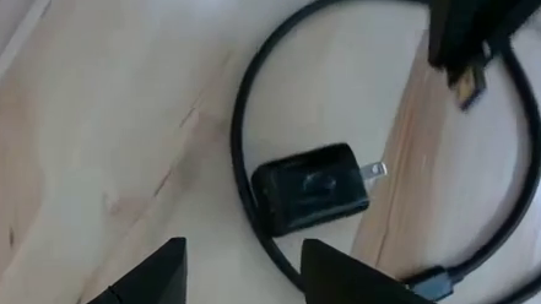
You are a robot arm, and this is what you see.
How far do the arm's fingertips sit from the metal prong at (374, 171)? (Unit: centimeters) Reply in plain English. Around 12.0 cm, I'd say.
